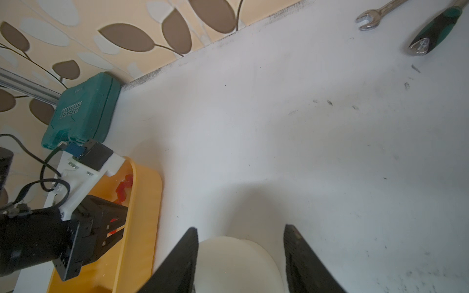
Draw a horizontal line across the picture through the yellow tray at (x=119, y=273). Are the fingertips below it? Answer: no
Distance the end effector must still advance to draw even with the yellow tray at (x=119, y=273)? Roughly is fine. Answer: ~6 centimetres
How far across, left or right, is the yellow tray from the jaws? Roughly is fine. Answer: 16 centimetres to the left
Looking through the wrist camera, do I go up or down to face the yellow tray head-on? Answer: down
